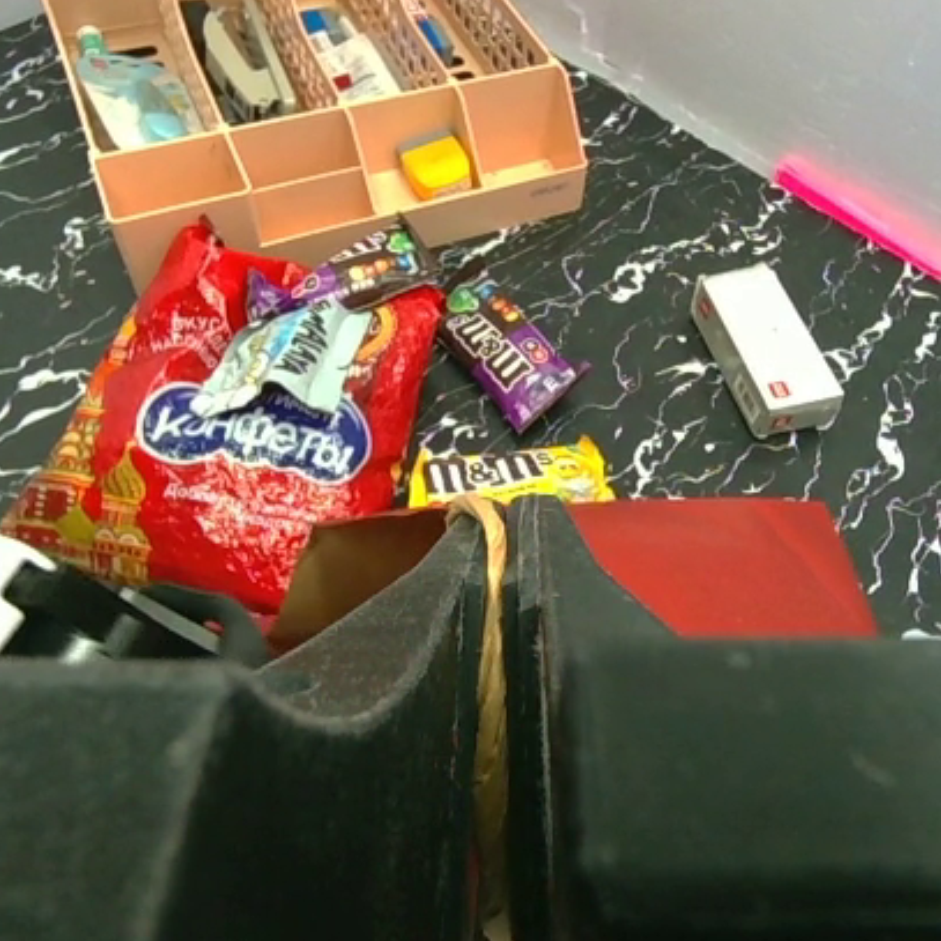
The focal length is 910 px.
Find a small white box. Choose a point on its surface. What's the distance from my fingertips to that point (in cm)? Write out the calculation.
Where the fingertips would meet: pixel (509, 511), depth ≈ 14.9 cm
Small white box: pixel (784, 389), depth ≈ 57.0 cm
Forward = object depth − fingertip depth = 57.0 − 14.9 = 42.1 cm
Right of the fingertips ≈ 15.0 cm
Down from the fingertips ≈ -2.9 cm
Total distance = √(forward² + right² + down²) = √(42.1² + 15.0² + (-2.9)²) = 44.8 cm
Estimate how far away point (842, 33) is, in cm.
66.3
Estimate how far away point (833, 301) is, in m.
0.669
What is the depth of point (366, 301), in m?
0.528
